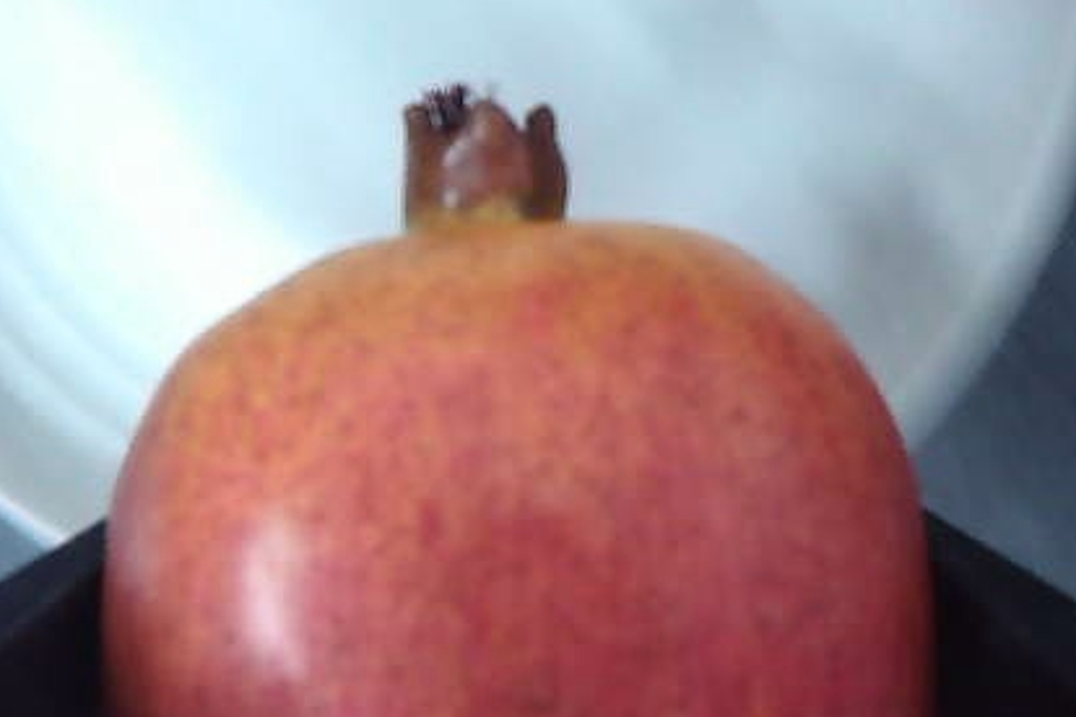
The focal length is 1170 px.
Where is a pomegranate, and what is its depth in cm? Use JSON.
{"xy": [518, 580], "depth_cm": 8.1}
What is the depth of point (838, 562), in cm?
8.9
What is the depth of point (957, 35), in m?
0.18
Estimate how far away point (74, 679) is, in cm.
10.5
